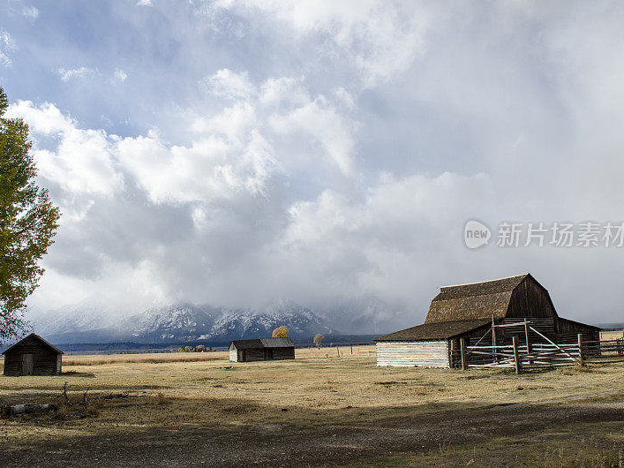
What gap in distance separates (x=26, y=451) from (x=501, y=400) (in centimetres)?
1720

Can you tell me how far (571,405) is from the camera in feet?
53.6

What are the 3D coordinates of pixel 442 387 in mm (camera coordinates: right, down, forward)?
(7447, 8734, 25175)

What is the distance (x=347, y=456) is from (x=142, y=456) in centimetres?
515

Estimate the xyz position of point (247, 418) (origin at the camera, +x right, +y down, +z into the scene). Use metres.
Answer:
(-2.44, 7.01, 16.64)

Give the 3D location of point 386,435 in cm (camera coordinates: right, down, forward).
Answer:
(213, 578, 1264)

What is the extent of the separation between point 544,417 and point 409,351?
30.4 metres

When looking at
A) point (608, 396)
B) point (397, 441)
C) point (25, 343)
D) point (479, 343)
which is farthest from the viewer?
point (25, 343)

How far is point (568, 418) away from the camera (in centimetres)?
1392

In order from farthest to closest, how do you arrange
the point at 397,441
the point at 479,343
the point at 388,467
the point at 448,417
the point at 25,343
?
1. the point at 25,343
2. the point at 479,343
3. the point at 448,417
4. the point at 397,441
5. the point at 388,467

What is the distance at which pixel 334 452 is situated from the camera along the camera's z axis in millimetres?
10779

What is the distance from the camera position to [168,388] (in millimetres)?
30624

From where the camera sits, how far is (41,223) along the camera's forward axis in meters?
17.9

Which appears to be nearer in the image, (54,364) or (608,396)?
(608,396)

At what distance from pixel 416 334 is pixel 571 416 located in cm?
3073

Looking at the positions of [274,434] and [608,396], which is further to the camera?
[608,396]

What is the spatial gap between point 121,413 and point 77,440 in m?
5.57

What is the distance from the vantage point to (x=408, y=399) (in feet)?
67.8

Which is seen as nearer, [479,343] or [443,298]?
[479,343]

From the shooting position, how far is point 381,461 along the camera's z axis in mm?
9774

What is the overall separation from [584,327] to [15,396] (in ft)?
163

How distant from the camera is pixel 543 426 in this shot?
42.3ft

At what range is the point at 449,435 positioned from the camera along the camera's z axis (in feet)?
40.1
